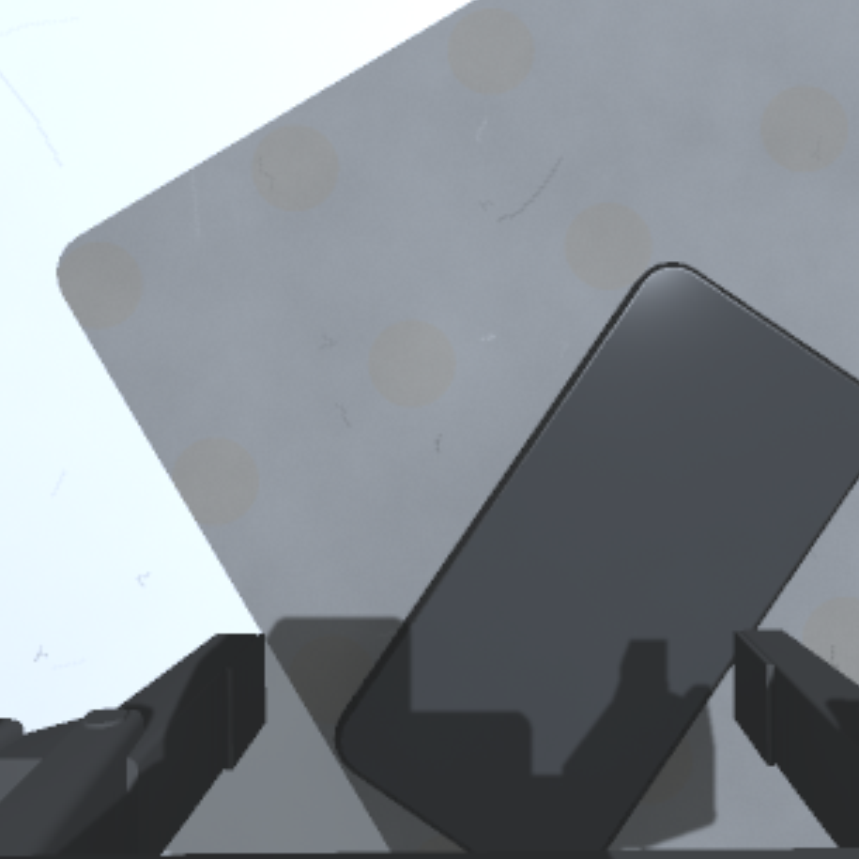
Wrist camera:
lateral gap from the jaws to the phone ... 2.7 cm right.
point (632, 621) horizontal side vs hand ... Right.
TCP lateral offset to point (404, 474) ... 2.4 cm left.
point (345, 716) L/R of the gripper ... Left.
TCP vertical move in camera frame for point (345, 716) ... Down.
